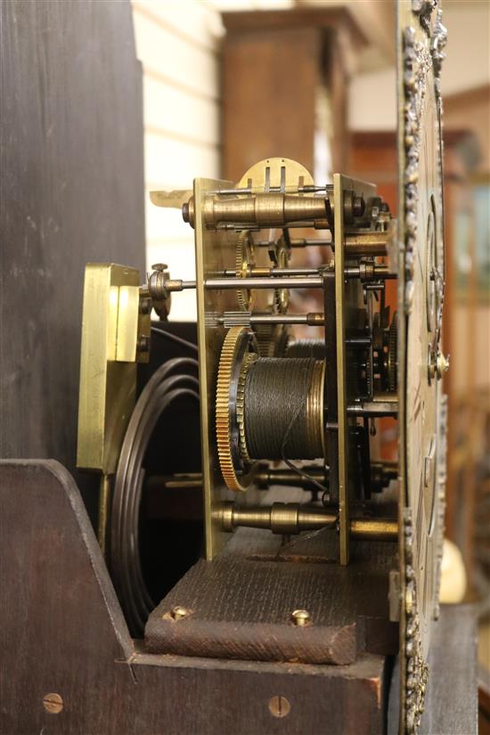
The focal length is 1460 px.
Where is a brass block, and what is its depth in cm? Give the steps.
Pixel: (107, 363)
Opposite edges: (100, 469), (116, 265)
Apparent span = sqrt((116 - 100)**2 + (469 - 265)**2) = 205 px
Physical span ~ 10.3 cm
Depth = focal length * physical span / apparent span = 1460 * 10.3 / 205 = 73.4 cm
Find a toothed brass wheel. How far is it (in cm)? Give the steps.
Pixel: (233, 405)
Opposite edges: (230, 489), (235, 327)
Apparent span = sqrt((235 - 230)**2 + (489 - 327)**2) = 162 px
Physical span ~ 7.7 cm
Depth = focal length * physical span / apparent span = 1460 * 7.7 / 162 = 69.4 cm
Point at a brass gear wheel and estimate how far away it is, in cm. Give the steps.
Pixel: (226, 406)
Opposite edges: (228, 486), (232, 328)
Apparent span = sqrt((232 - 228)**2 + (486 - 328)**2) = 158 px
Physical span ~ 7.6 cm
Depth = focal length * physical span / apparent span = 1460 * 7.6 / 158 = 70.2 cm
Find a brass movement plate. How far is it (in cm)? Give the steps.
Pixel: (344, 321)
Opposite edges: (344, 564), (347, 176)
Apparent span = sqrt((347 - 344)**2 + (564 - 176)**2) = 388 px
Physical span ~ 18.0 cm
Depth = focal length * physical span / apparent span = 1460 * 18.0 / 388 = 67.7 cm
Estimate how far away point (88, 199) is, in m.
0.810
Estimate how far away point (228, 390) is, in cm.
69.0
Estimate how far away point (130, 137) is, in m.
0.890
